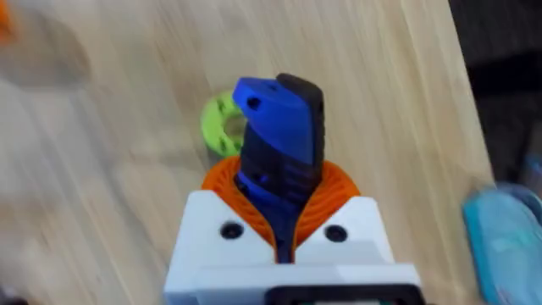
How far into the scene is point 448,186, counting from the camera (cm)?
53.2 cm.
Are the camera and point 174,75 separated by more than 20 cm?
Yes.
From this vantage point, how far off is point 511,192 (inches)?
20.1 in.
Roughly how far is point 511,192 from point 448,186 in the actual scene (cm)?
9.4 cm.
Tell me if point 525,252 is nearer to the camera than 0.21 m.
No.
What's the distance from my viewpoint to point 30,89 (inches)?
14.3 in.
